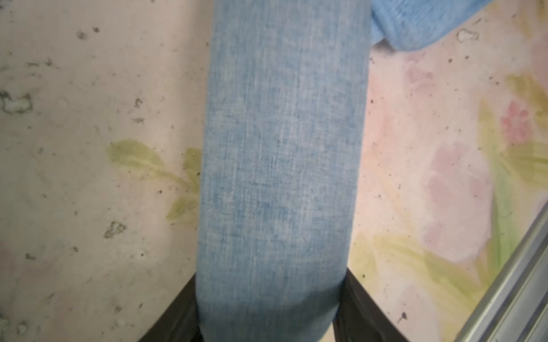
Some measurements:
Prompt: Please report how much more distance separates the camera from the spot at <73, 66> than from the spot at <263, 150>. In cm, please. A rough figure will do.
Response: The camera's distance to the spot at <73, 66> is greater than its distance to the spot at <263, 150> by 2 centimeters.

